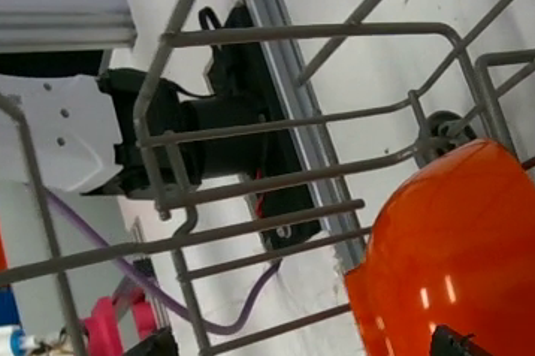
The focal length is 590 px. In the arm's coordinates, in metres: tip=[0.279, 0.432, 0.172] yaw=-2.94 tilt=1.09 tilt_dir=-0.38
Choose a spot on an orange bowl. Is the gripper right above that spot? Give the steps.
Orange bowl: at (487, 269)
Going straight down, the gripper lands at: (417, 287)
Error right in the image ≈ 0.015 m
Error up in the image ≈ 0.008 m
Image right, in the arm's axes = (cos(yaw), sin(yaw)) = (cos(-2.94), sin(-2.94)) = (-0.980, -0.200)
Image up, in the arm's axes = (-sin(yaw), cos(yaw)) = (0.200, -0.980)
Move = error right × image right + error up × image up = 0.015 × (-0.980, -0.200) + 0.008 × (0.200, -0.980) = (-0.013, -0.011) m
Goal = tip + move = (0.279, 0.432) + (-0.013, -0.011) = (0.266, 0.421) m
Length of the move = √((-0.013)² + (-0.011)²) = 0.017 m
Lined up (within 0.02 m)? 0.017 < 0.02, so yes
